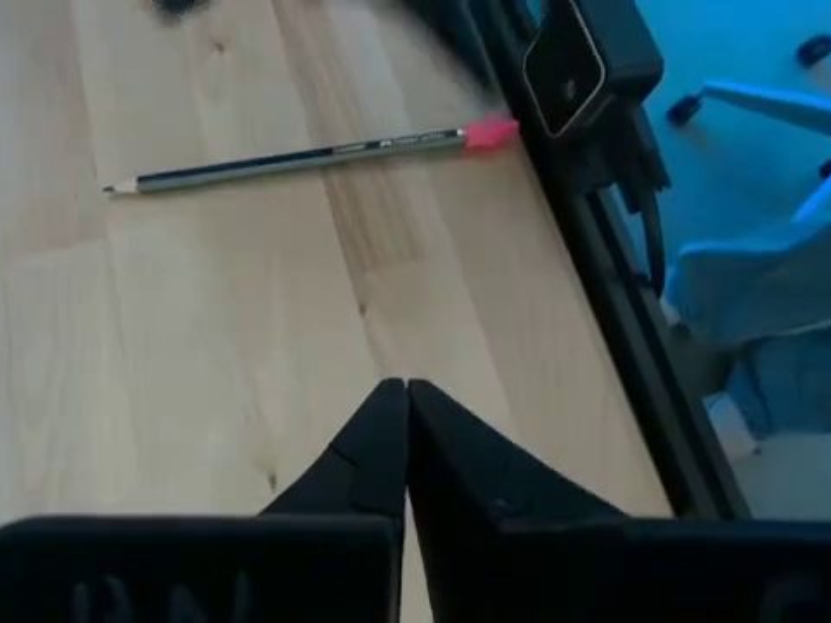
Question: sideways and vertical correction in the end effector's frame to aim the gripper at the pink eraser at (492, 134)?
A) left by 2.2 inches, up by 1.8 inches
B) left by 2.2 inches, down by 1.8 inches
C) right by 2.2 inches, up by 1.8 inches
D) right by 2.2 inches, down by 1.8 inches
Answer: C

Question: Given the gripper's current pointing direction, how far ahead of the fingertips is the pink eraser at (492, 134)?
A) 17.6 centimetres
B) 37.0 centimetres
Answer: A

